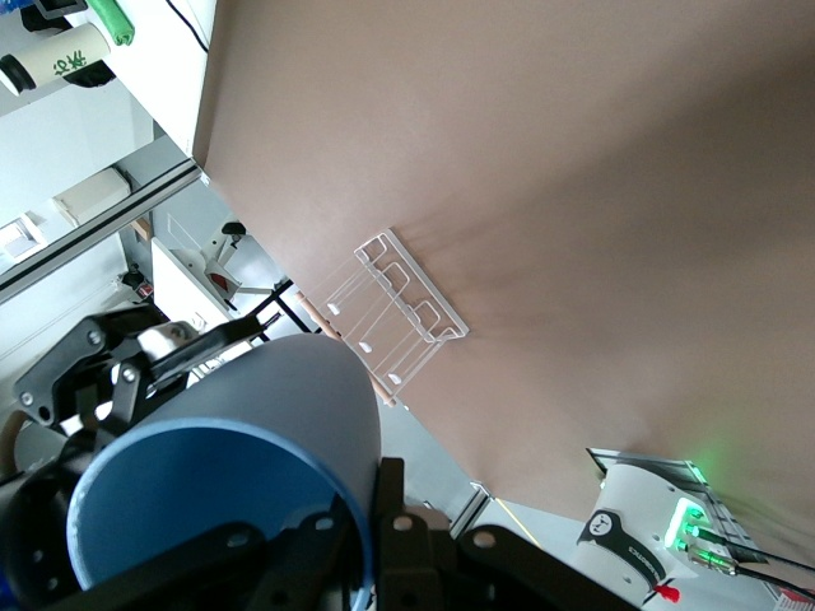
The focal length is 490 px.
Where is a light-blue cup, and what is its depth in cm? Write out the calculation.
Location: (273, 435)
Edges: (99, 454), (375, 475)
Span in the image = √((375 - 99)² + (475 - 454)²) = 277 px
True span ≈ 6.9 cm
Distance = focal length × true span / span in the image = 490 × 6.9 / 277 = 12.2 cm
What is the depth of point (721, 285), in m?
0.486
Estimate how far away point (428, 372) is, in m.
1.108
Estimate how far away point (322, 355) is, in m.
0.168
